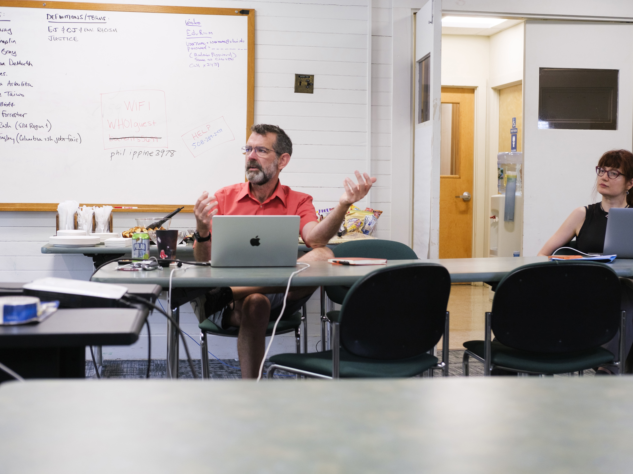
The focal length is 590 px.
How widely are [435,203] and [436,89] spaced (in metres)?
0.71

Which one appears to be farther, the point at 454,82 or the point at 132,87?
the point at 454,82

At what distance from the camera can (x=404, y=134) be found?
4.06m

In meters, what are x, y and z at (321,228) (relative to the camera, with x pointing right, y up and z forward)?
(0.02, 0.04, 2.73)

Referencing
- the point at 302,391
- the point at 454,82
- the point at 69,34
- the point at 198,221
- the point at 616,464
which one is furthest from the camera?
the point at 454,82

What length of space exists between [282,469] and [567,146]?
4440 millimetres

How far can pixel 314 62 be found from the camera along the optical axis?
3.87 meters

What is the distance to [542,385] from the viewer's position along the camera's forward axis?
0.61 m

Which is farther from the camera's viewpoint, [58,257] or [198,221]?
[58,257]

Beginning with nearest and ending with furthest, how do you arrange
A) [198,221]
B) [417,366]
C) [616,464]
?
[616,464]
[417,366]
[198,221]

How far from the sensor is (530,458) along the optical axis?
44cm

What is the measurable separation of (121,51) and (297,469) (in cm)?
371

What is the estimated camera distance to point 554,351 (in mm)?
2039

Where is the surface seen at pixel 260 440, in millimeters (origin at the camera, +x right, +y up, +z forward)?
(-45, -163, 475)

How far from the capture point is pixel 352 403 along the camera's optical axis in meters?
0.56

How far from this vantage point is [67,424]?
502 millimetres

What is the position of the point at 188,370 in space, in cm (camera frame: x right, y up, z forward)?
(-75, -79, 348)

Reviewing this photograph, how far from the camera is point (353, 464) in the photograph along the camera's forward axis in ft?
1.41

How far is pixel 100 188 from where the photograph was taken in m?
3.68

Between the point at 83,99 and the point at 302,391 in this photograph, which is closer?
the point at 302,391

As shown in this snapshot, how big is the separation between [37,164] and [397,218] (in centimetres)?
233

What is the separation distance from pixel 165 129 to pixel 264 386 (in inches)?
132

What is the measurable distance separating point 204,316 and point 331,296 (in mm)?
696
